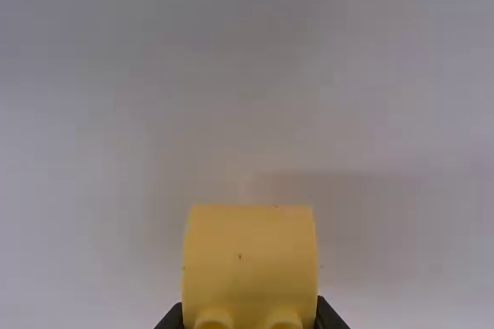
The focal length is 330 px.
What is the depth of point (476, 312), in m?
0.136
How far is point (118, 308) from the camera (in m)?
0.131
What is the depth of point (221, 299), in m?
0.077
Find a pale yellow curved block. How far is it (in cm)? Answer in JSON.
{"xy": [250, 289], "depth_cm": 7.7}
